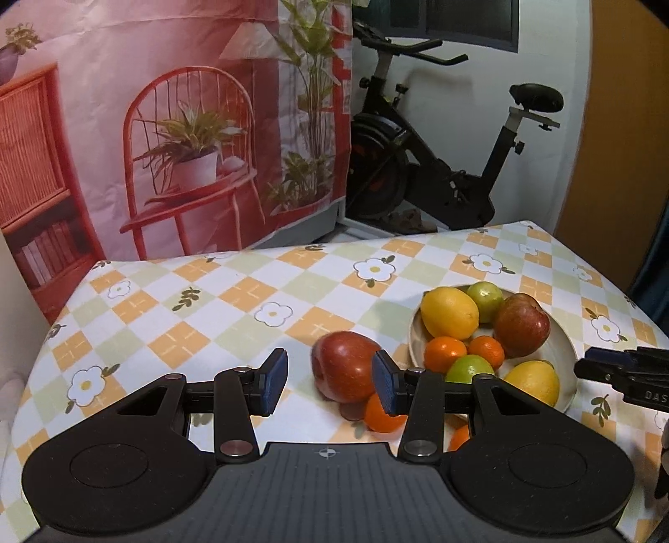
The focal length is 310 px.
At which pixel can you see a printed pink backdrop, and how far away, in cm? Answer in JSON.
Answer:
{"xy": [188, 125], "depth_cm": 66.0}

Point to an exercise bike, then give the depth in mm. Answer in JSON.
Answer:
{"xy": [439, 167], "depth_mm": 1004}

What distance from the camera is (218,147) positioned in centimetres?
76.6

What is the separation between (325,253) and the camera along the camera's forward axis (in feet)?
1.516

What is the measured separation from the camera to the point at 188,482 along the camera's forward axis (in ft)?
0.154

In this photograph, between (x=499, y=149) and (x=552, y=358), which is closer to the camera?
(x=552, y=358)

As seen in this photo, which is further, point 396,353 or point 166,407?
point 396,353

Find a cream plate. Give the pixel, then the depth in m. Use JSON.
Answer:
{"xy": [560, 346], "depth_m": 0.274}

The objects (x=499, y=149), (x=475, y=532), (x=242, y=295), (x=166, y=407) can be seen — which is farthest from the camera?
(x=499, y=149)

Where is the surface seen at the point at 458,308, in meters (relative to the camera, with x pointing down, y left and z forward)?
(0.024, -0.125, 0.281)

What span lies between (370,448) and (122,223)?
77.4 cm

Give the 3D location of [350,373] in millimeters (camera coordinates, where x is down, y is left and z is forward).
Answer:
(68, -16, 229)

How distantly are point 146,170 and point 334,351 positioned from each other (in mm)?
668

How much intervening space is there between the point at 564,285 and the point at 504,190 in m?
1.075

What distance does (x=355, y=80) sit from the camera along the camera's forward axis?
116.7 centimetres

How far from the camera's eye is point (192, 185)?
2.459ft

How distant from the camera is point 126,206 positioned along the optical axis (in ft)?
2.015

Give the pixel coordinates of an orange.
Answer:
(383, 413)

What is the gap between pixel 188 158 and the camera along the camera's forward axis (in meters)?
0.704

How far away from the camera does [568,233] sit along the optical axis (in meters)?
0.701

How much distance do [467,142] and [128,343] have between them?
1.479 meters

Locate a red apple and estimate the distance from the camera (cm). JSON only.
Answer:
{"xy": [523, 326], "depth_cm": 25.5}
